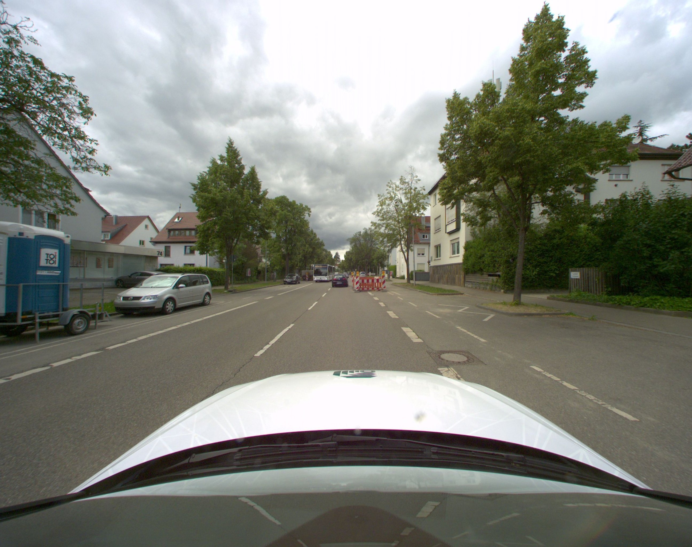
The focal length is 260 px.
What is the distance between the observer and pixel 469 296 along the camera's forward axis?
1567 cm

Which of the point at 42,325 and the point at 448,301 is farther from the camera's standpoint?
the point at 448,301

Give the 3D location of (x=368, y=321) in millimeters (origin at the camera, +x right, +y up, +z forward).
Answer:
(541, -1537, 8169)

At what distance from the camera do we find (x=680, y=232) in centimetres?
810

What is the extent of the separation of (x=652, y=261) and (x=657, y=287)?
4.82ft

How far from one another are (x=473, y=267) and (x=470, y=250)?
53.1 inches

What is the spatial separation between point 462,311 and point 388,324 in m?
3.87

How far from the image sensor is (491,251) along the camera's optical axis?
17665 mm

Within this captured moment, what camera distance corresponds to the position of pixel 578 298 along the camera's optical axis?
11006mm

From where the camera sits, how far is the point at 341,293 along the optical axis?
19.7 m

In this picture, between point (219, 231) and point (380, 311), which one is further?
point (219, 231)

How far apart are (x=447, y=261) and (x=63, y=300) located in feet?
84.7

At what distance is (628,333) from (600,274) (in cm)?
667

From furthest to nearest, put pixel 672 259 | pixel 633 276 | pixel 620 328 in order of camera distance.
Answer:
pixel 633 276 > pixel 672 259 > pixel 620 328

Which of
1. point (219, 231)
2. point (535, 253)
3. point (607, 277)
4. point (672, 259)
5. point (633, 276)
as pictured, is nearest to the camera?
point (672, 259)

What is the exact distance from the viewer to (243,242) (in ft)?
112

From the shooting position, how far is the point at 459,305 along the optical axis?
39.0 ft

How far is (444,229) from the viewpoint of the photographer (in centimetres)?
2674

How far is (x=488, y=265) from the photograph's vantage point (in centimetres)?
1776

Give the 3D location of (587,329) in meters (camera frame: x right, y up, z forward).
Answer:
(6.10, -1.47, 6.68)

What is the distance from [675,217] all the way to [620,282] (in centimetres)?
341

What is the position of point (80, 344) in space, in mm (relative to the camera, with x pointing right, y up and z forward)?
(-6119, -1624, 5863)

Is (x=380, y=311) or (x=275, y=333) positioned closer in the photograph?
(x=275, y=333)
